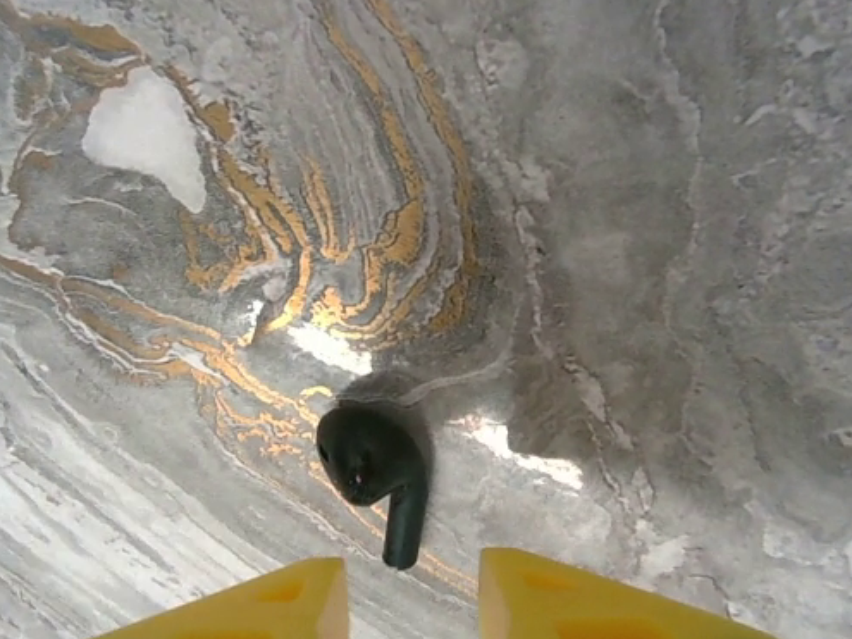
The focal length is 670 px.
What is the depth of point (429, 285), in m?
0.100
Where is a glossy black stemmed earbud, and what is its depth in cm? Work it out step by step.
Location: (374, 469)
Opposite edges: (350, 502), (421, 455)
Apparent size = √((421 − 350)² + (502 − 455)²) = 85 px
Actual size ≈ 1.4 cm
Distance = focal length × actual size / apparent size = 670 × 1.4 / 85 = 11.0 cm
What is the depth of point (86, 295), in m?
0.116
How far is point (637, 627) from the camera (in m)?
0.070
